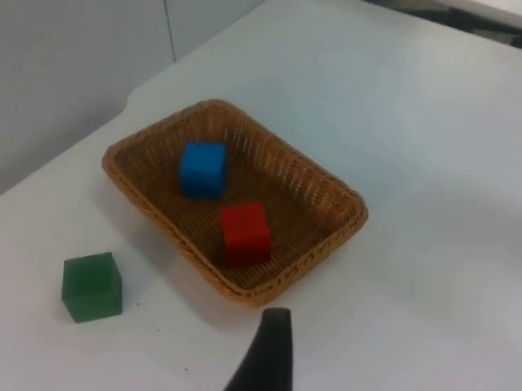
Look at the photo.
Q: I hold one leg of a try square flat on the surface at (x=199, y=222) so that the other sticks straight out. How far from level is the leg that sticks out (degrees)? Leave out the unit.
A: 89
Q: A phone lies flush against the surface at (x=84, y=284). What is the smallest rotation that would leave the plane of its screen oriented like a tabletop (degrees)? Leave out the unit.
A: 2
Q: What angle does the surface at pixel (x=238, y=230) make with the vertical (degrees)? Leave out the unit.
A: 88
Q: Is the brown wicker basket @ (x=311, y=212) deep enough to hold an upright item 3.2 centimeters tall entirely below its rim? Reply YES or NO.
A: YES
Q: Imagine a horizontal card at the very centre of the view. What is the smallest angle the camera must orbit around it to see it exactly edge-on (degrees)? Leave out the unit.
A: 47
